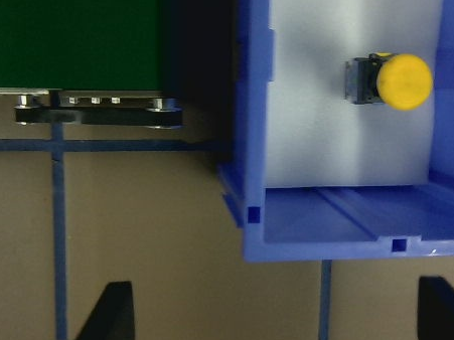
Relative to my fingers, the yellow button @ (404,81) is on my right.
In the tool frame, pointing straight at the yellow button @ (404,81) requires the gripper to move up.
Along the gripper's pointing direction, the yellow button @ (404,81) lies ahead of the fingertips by 0.16 m.
